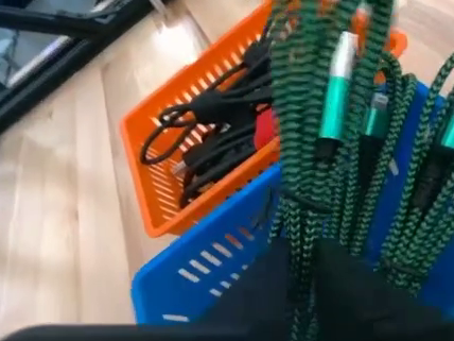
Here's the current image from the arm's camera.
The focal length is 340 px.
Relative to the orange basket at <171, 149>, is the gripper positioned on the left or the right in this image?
Right.

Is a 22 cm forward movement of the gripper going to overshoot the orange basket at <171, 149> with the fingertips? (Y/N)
Y.

